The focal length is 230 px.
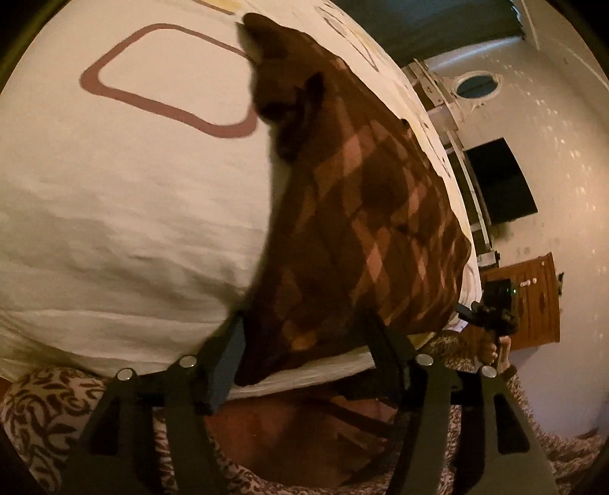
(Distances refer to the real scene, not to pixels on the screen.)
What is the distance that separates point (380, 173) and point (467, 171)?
218.2cm

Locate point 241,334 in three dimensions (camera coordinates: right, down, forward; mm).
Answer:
(-29, 35, 96)

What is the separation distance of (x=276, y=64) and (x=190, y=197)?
119mm

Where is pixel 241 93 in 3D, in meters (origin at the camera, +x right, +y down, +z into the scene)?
(-0.039, -0.097, 0.111)

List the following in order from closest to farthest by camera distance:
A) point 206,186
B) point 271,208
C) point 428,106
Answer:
point 206,186 < point 271,208 < point 428,106

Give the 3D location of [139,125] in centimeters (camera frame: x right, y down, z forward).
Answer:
(-7.0, -5.4, 6.7)

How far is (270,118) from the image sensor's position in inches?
4.77

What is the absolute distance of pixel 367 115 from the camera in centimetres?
14.5

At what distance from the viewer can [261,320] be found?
10.0 centimetres

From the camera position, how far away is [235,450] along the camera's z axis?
1.060 ft

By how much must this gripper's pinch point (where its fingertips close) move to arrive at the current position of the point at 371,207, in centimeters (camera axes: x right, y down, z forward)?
(4.5, -6.8, 2.2)

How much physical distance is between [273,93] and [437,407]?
16.7 centimetres

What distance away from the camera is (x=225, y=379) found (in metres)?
0.074

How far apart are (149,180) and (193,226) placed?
26mm

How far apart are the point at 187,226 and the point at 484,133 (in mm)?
2742

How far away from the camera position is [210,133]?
0.301 ft

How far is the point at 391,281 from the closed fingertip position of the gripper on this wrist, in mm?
72

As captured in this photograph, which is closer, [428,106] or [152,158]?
[152,158]

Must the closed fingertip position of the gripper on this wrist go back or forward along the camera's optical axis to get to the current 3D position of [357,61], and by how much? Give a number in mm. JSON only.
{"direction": "forward", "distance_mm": 223}

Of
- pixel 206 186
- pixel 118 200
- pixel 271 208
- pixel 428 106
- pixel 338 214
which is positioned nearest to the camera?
pixel 118 200

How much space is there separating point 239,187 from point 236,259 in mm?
32

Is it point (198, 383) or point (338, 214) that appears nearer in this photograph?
point (198, 383)

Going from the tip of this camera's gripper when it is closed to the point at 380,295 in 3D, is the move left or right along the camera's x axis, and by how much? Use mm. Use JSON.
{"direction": "right", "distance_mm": 50}

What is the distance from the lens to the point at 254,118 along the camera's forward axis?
4.46 inches

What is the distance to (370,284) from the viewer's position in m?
0.141

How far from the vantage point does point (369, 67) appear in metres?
0.407

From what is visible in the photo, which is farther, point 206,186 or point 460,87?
point 460,87
